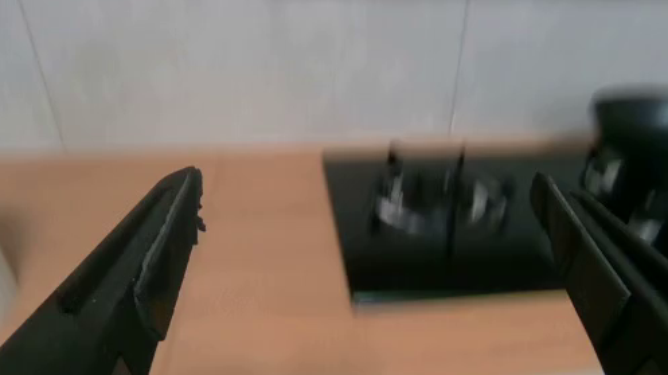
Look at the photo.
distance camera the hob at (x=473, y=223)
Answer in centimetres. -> Its depth is about 62.5 cm.
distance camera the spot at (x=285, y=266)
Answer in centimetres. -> Its depth is about 53.8 cm.
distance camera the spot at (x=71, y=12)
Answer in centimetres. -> Its depth is about 78.8 cm.
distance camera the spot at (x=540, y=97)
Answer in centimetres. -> Its depth is about 100.8 cm.
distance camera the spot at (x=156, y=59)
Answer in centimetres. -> Its depth is about 84.8 cm.
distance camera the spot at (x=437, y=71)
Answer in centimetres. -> Its depth is about 93.9 cm.
